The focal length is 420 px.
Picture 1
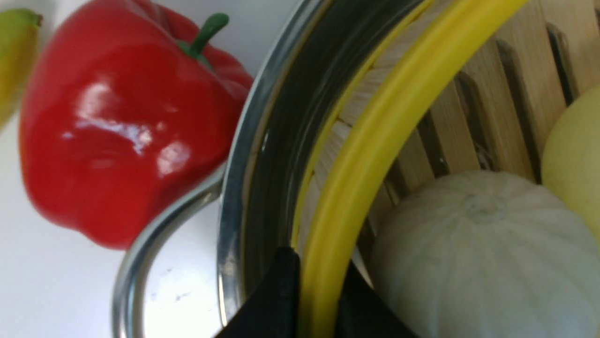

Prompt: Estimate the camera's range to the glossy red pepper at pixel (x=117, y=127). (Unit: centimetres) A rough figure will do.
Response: 13

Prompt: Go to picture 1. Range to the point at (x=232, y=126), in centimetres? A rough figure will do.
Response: 14

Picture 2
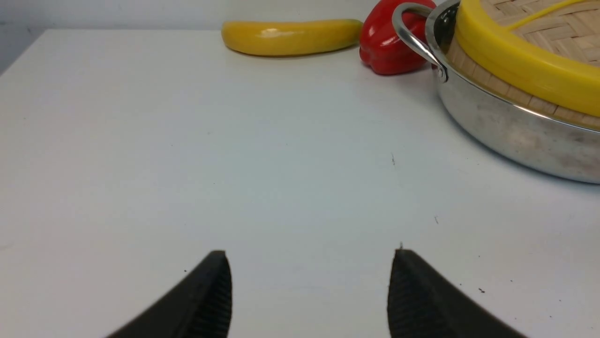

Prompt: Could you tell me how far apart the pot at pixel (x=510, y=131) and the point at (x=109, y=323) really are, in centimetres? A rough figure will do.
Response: 31

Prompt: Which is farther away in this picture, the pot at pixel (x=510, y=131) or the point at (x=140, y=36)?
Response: point at (x=140, y=36)

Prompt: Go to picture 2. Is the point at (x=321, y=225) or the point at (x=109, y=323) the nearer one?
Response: point at (x=109, y=323)

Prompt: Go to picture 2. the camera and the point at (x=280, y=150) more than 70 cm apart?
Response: No.

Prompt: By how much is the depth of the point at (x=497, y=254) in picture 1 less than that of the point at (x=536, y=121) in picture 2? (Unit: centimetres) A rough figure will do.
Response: 20

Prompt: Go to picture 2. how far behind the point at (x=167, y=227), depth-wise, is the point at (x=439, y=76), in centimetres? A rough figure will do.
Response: 7

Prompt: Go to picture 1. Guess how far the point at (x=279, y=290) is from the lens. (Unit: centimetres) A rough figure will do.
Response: 9

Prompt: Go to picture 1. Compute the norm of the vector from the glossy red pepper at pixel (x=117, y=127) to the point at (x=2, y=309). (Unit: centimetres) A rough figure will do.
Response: 14

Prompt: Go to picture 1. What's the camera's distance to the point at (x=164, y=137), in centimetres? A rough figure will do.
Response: 13

